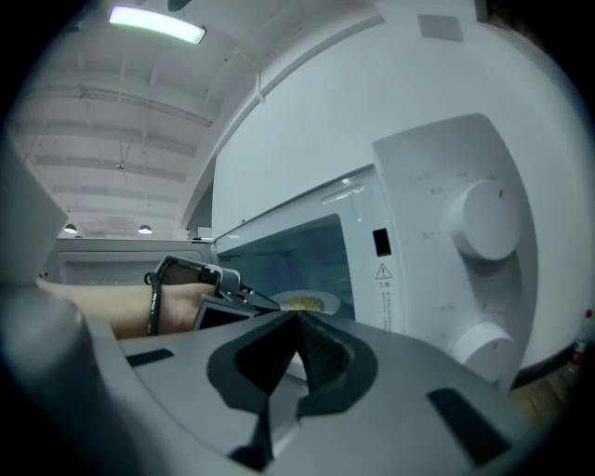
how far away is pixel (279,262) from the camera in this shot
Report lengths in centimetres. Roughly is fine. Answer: Depth: 45 centimetres.
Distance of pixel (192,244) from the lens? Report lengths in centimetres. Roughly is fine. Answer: Somewhere near 25 centimetres.
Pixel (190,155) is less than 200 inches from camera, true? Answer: yes
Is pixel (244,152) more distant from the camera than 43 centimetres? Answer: yes
